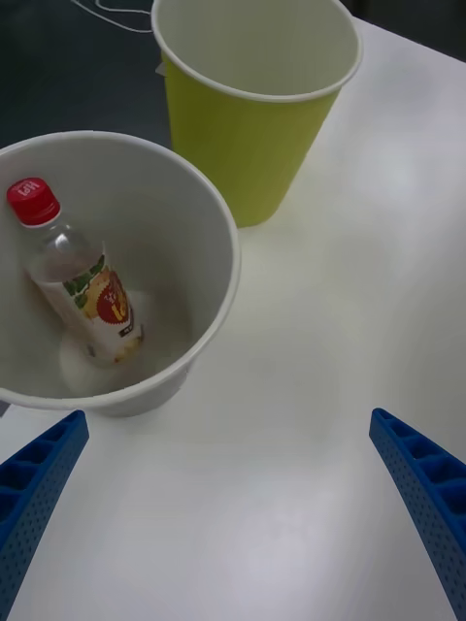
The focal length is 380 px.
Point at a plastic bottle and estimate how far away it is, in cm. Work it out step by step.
Pixel: (80, 278)
Edge pixels: (42, 291), (104, 246)
Apparent size = sqrt((104 - 42)**2 + (291 - 246)**2) = 77 px
True size ~ 6.6 cm
Depth = focal length * true size / apparent size = 380 * 6.6 / 77 = 32.6 cm
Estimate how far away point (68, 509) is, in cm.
39.3
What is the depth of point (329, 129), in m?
0.66
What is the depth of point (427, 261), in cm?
57.2
